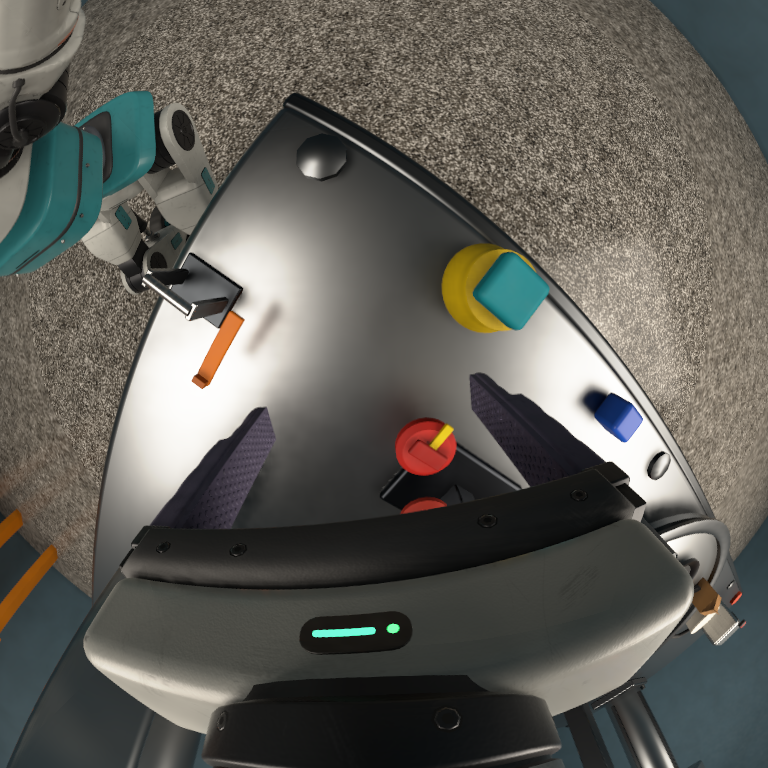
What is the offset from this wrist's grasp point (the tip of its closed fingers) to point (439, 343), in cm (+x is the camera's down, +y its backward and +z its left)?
(-6.4, -19.0, -7.6)

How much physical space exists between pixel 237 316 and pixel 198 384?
8.4 cm

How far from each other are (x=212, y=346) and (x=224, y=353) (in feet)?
0.050

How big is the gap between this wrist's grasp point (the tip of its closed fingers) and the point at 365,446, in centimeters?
23.8

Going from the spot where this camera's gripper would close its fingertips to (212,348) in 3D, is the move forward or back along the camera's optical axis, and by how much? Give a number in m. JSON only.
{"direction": "forward", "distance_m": 0.104}

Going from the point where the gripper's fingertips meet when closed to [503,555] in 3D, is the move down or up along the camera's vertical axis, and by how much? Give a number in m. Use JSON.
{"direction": "down", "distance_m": 0.019}

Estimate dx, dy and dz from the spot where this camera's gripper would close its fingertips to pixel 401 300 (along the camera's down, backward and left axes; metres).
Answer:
(-0.112, -0.172, -0.029)

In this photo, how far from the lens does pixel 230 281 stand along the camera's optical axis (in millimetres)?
354

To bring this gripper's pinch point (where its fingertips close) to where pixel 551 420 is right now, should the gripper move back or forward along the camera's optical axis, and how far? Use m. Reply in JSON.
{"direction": "back", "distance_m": 0.081}

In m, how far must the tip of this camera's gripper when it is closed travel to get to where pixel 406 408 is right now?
0.217

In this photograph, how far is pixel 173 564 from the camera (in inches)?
2.43

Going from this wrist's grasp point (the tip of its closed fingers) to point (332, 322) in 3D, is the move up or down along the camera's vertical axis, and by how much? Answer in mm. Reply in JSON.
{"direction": "up", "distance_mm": 87}

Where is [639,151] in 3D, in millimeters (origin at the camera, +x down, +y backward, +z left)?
(-1130, -995, -1241)

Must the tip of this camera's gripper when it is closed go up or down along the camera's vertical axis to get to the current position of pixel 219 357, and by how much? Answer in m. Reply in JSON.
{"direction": "up", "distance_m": 0.042}

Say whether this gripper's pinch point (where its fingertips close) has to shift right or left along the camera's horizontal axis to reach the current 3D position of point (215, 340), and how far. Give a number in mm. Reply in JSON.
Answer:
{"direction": "left", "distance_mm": 163}

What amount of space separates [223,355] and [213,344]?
1.6cm

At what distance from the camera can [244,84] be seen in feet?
2.915

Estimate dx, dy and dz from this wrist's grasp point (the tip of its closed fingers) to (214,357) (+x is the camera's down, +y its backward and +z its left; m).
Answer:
(-0.043, -0.107, 0.166)

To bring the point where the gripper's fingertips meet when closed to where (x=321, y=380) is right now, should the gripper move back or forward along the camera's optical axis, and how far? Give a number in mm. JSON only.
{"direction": "forward", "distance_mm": 198}

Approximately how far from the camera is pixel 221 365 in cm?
39.4
